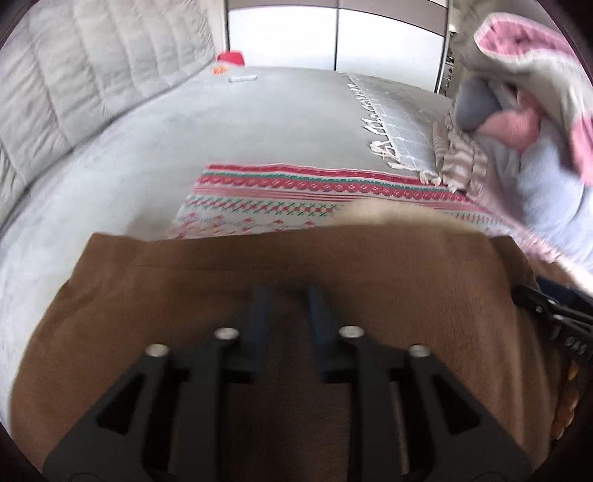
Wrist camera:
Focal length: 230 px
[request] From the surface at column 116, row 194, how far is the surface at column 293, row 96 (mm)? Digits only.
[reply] 443
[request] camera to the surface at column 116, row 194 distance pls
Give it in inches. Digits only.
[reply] 9.0
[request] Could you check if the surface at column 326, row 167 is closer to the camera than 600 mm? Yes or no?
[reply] yes
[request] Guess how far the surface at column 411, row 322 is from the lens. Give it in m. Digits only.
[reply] 0.108
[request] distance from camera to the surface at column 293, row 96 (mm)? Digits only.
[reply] 480
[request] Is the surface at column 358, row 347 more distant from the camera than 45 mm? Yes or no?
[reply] yes
